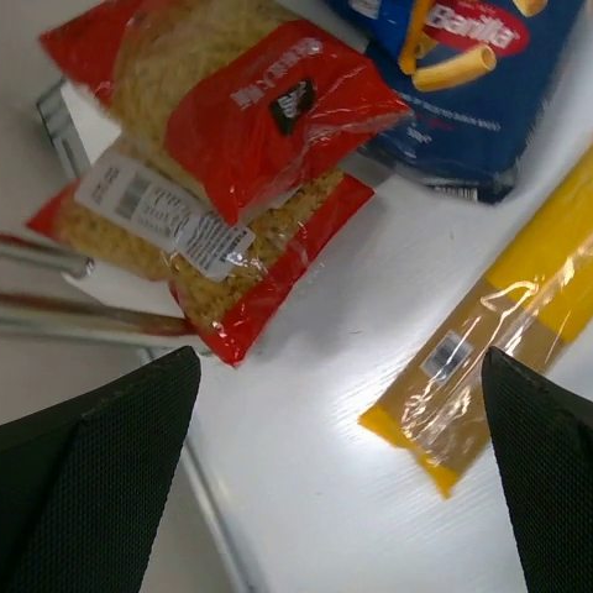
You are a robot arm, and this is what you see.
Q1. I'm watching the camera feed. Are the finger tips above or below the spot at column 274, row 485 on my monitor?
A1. Above.

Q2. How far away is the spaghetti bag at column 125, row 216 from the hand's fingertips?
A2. 261 mm.

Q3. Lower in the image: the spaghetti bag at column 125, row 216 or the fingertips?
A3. The fingertips.

